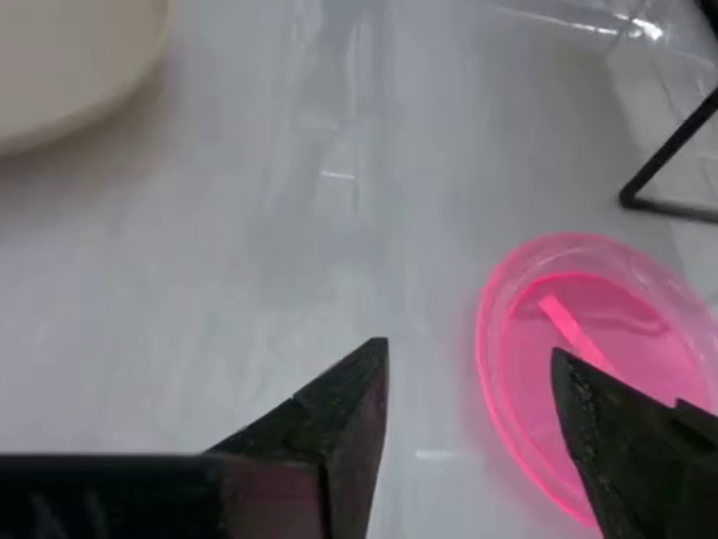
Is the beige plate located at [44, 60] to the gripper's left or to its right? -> left
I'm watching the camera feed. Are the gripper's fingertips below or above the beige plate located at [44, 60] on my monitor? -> below
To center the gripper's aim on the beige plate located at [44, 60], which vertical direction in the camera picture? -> up
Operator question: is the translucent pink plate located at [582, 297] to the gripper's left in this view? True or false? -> false
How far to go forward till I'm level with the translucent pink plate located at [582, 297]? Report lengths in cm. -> about 14.9 cm
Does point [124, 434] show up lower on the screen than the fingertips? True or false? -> true
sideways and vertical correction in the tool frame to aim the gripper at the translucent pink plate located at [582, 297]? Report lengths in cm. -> 8.0 cm right, 5.0 cm down
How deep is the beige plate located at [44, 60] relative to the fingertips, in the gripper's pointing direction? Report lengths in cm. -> about 15.8 cm
